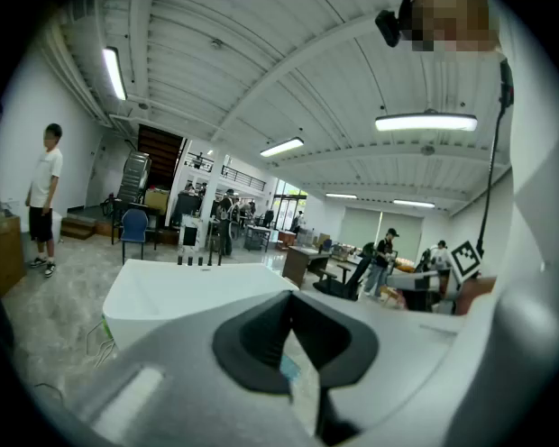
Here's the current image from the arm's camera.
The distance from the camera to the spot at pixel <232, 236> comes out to 3.07 m.
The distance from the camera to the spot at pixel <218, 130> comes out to 2.38 m.
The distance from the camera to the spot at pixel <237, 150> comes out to 3.47 m.
